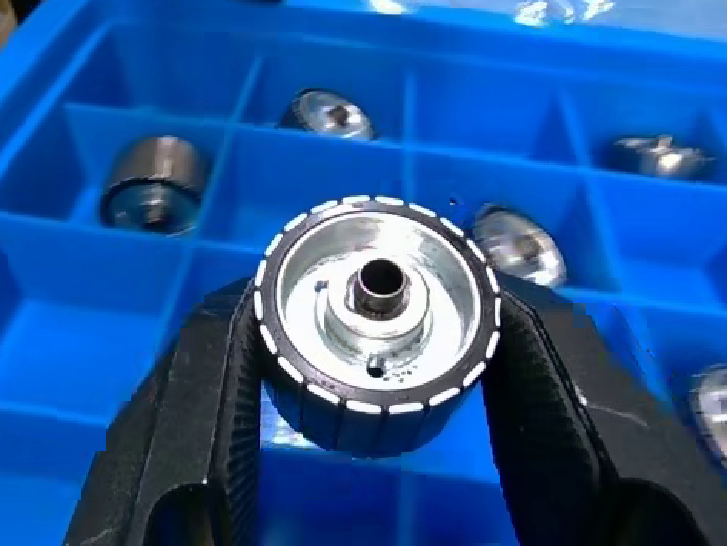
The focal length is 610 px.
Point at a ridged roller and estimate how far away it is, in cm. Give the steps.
Pixel: (377, 323)
Opposite edges: (376, 199), (376, 456)
Apparent size = 456 - 199 = 257 px
True size ≈ 3.6 cm
Depth = focal length · true size / apparent size = 610 · 3.6 / 257 = 8.5 cm
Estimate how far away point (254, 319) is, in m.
0.086
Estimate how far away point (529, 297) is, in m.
0.083
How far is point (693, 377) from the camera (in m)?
0.145
